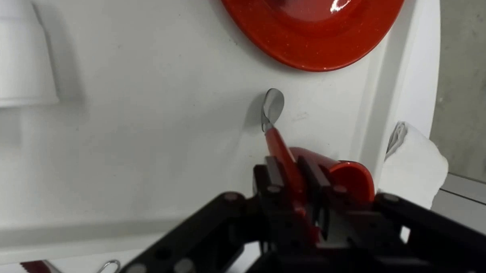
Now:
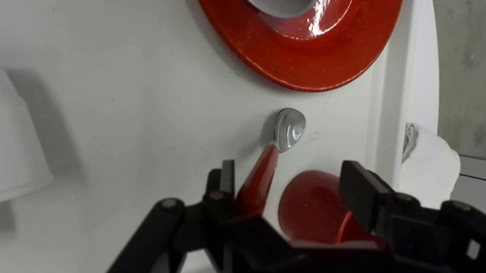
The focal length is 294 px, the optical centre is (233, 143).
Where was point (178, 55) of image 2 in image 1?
[184, 15]
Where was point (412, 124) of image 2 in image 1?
[403, 122]
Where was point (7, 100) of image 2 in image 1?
[29, 24]
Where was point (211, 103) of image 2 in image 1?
[209, 65]
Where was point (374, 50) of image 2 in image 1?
[370, 41]
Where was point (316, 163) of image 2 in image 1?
[303, 142]
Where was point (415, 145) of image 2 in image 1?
[403, 142]
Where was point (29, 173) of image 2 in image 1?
[39, 89]
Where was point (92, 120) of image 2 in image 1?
[100, 60]
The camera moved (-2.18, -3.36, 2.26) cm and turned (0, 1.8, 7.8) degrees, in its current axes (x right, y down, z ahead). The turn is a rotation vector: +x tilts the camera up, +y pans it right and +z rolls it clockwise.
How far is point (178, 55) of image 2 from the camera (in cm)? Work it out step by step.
Match in image 1: (184, 15)
Lens distortion: small
With the camera's turn undone = (184, 15) rotated by (0, -1.8, -7.8) degrees = (157, 23)
Shift in y = 23 - 55 = -32 px
Pixels from centre = 23 - 143 = -120 px
Depth = (focal length × move down - pixels from centre × move ahead) / shift = (294 × (-3.36) - (-120) × 2.26) / (-32) = (-987.84 - (-271.2)) / (-32) = -716.64 / (-32) = 22.4 cm
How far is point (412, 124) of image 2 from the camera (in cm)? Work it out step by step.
Match in image 1: (403, 122)
Lens distortion: small
With the camera's turn undone = (403, 122) rotated by (0, -1.8, -7.8) degrees = (387, 100)
Shift in x = 387 - 412 = -25 px
Pixels from centre = 387 - 233 = 154 px
Depth = (focal length × move right - pixels from centre × move ahead) / shift = (294 × (-2.18) - 154 × 2.26) / (-25) = (-640.92 - 348.04) / (-25) = -988.96 / (-25) = 39.6 cm
